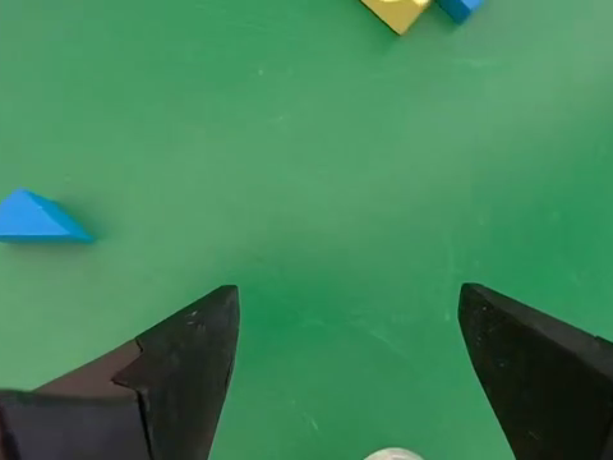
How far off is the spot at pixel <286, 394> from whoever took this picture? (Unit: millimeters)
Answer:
208 mm
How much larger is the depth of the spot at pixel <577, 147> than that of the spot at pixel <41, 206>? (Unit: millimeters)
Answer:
78 mm
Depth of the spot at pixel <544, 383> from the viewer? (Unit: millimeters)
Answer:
72 mm
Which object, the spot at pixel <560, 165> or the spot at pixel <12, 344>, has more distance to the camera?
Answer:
the spot at pixel <560, 165>
